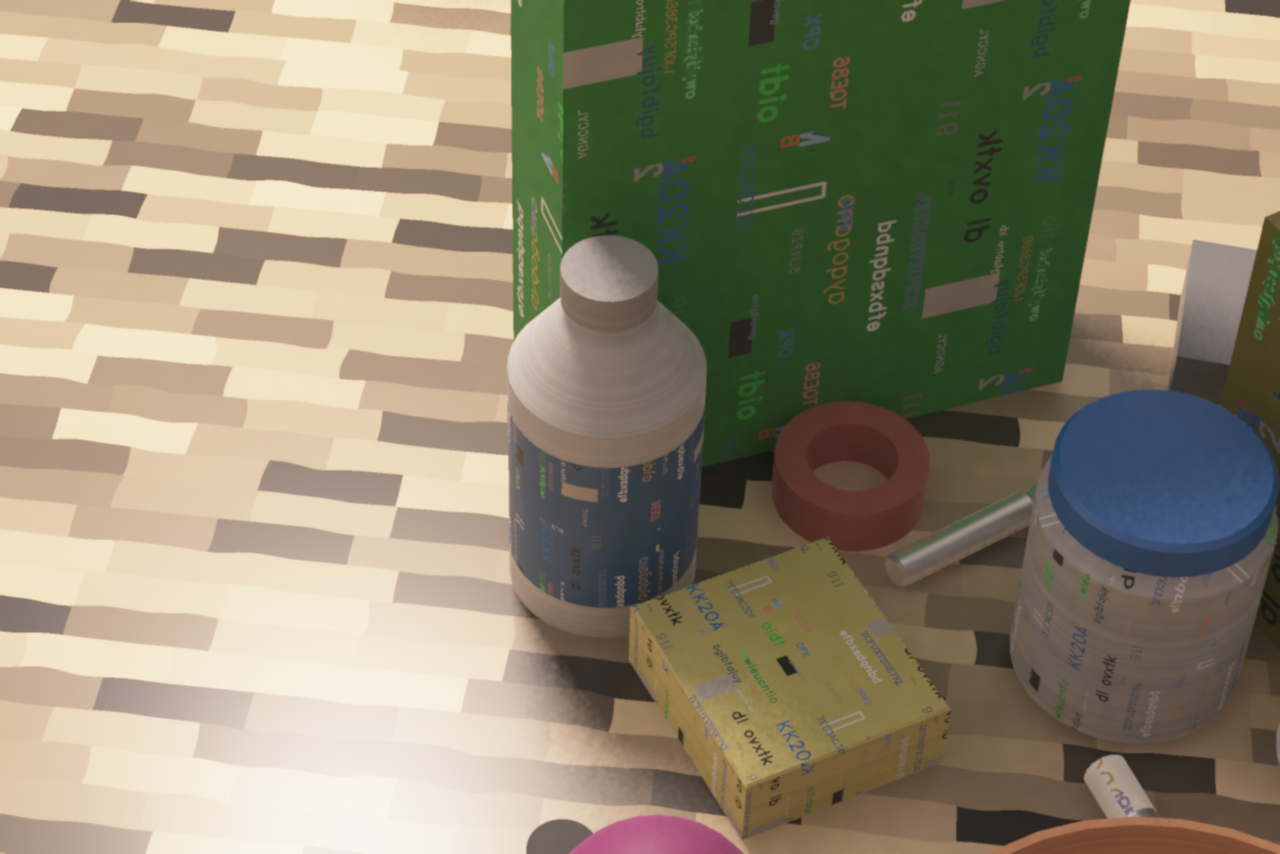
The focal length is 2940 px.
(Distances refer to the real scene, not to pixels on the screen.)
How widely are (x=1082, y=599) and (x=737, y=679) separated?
0.11 metres

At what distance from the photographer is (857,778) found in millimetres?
928

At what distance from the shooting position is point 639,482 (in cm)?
92.7

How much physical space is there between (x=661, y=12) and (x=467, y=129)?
0.945 feet

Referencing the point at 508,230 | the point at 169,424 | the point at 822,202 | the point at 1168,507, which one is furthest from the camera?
the point at 508,230

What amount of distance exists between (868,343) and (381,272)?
197 millimetres

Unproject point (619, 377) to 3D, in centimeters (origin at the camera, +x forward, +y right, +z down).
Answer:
(90.6, -0.6, -1.5)

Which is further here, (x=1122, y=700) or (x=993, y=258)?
(x=993, y=258)

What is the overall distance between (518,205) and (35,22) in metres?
0.31

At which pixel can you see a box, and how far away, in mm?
(787, 686), 929 mm

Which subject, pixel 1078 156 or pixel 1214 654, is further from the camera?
pixel 1078 156

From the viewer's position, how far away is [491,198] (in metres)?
1.13

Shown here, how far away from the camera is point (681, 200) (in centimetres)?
93.8

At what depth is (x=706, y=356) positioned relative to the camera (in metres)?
0.99

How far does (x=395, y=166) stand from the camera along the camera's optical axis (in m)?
1.14

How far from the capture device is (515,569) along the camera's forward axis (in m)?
0.98

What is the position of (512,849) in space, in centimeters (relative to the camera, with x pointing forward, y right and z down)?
(91.7, -4.0, 13.2)

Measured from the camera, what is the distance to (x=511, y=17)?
931 mm

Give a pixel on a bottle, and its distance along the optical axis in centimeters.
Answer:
(604,444), 91.2 centimeters
